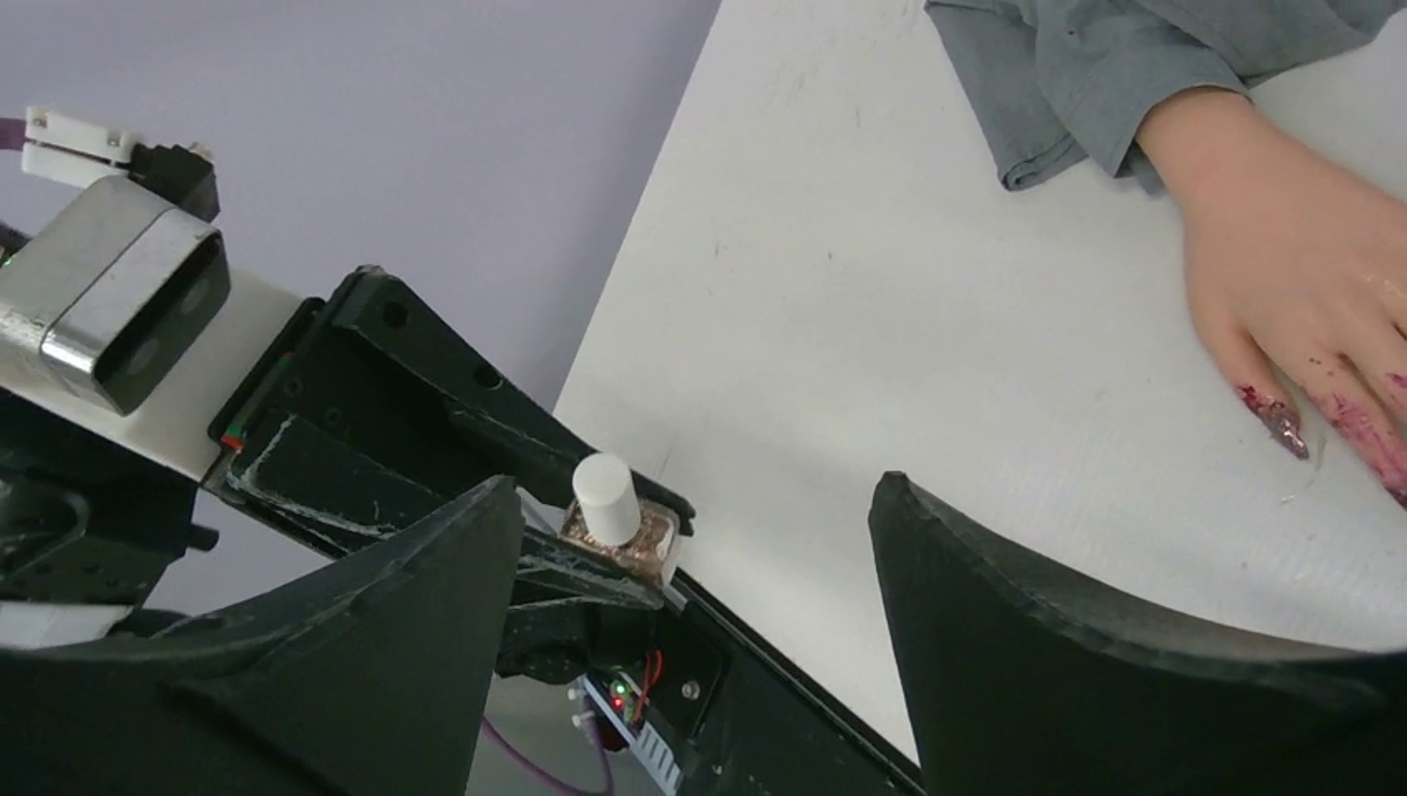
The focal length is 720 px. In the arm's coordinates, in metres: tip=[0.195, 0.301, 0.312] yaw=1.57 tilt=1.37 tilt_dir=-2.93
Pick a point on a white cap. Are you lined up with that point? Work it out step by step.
White cap: at (603, 481)
Spot straight below the gripper: (1152, 608)
Offset right in the image ≈ -0.056 m
Offset up in the image ≈ 0.016 m
Image right, in the arm's axes = (cos(yaw), sin(yaw)) = (cos(1.57), sin(1.57)) = (0.001, 1.000)
Image up, in the arm's axes = (-sin(yaw), cos(yaw)) = (-1.000, 0.001)
Move = offset right × image right + offset up × image up = -0.056 × (0.001, 1.000) + 0.016 × (-1.000, 0.001) = (-0.016, -0.056) m
New position = tip + move = (0.195, 0.301) + (-0.016, -0.056) = (0.179, 0.245) m
Distance to move = √((-0.016)² + (-0.056)²) = 0.058 m
Lined up (within 0.02 m)? 0.058 ≥ 0.02, so no
